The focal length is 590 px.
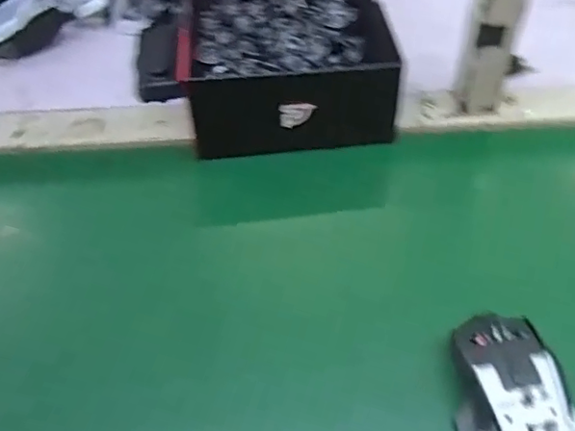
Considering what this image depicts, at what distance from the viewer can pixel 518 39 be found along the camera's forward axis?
740mm

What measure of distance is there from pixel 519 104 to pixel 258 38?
28.9cm

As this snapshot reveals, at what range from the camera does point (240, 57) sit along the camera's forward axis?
61.0 cm

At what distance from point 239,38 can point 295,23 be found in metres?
0.066

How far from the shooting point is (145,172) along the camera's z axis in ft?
2.064

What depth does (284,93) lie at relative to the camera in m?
0.497

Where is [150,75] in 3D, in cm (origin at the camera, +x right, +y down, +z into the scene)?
(-14.0, -14.7, 61.3)

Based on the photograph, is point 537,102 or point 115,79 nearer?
point 537,102

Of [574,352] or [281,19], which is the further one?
[281,19]

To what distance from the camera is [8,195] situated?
71.8cm

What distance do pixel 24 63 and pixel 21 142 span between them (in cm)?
14.6

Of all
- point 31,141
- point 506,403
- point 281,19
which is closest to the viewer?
point 506,403

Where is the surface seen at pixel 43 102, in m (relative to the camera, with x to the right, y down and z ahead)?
(-0.268, -0.129, 0.676)

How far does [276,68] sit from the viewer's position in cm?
58.9

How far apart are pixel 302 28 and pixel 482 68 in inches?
8.34

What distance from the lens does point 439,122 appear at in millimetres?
562

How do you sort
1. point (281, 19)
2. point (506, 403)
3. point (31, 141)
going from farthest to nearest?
point (281, 19) → point (31, 141) → point (506, 403)

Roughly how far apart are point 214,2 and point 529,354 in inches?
18.87

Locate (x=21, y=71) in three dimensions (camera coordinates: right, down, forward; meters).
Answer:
(-0.284, -0.158, 0.655)

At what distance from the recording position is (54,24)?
64.6 cm

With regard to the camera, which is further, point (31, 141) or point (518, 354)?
point (31, 141)

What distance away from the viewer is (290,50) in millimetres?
615

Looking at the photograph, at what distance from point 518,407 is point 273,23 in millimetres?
456
